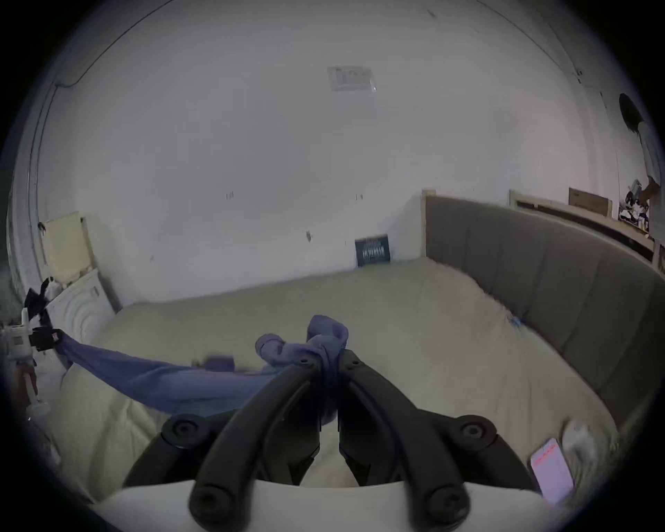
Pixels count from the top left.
[INFO] viewer distance to the spot at pixel column 222, row 263: 36.5 in
[INFO] the spot at pixel column 242, row 122 depth from viewpoint: 27.2 in
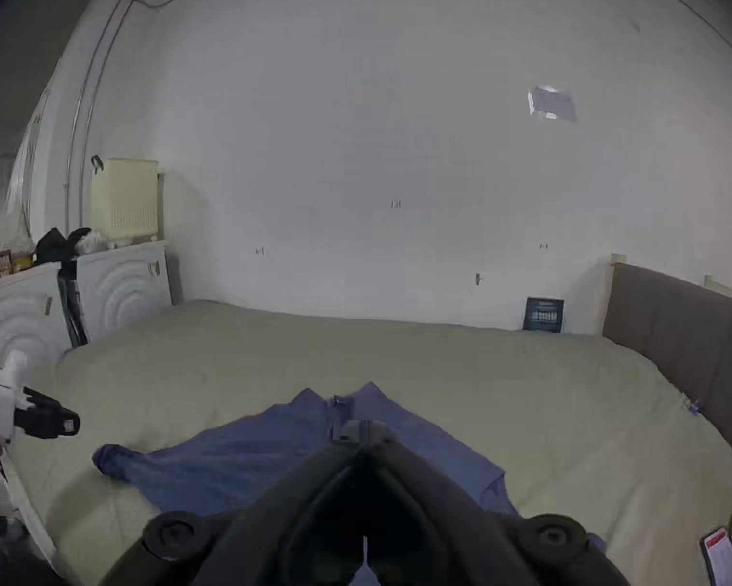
[INFO] viewer distance to the spot at pixel column 327, row 265: 45.9 in
[INFO] the spot at pixel column 275, row 158 depth from viewpoint: 44.2 in
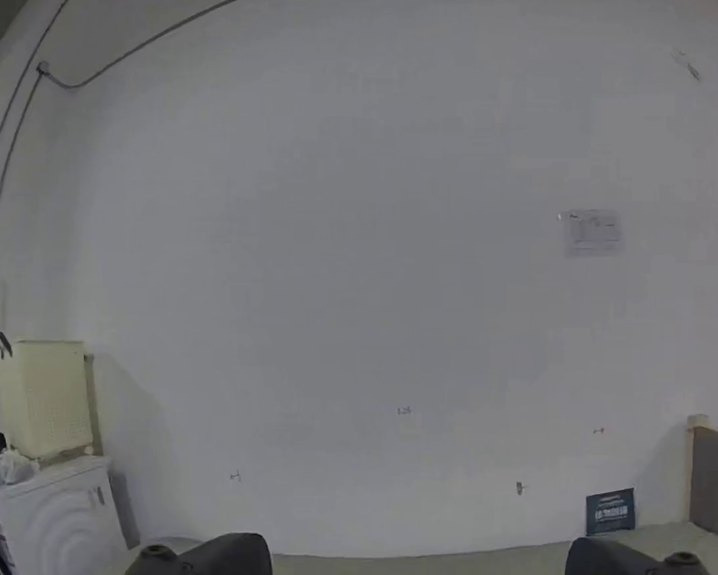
[INFO] viewer distance to the spot at pixel column 259, row 476: 45.8 in
[INFO] the spot at pixel column 163, row 463 depth from viewpoint: 50.6 in
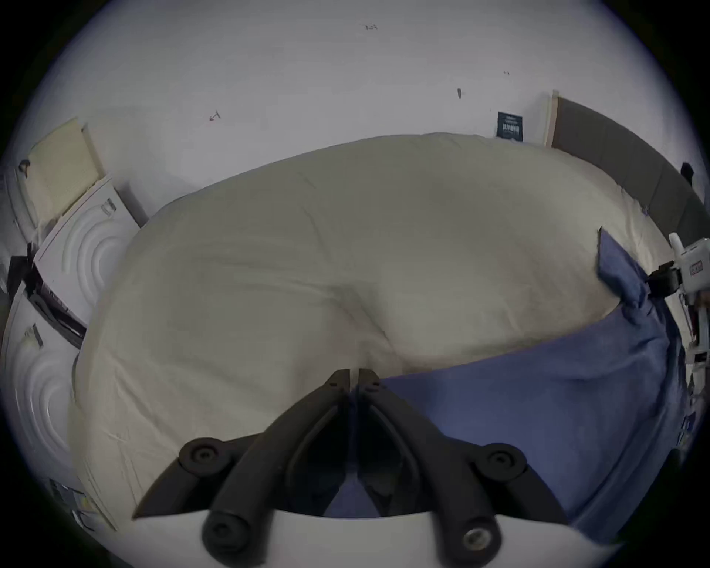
[INFO] viewer distance to the spot at pixel column 454, row 235: 9.8 in
[INFO] the spot at pixel column 439, row 154 depth from viewpoint: 18.5 in
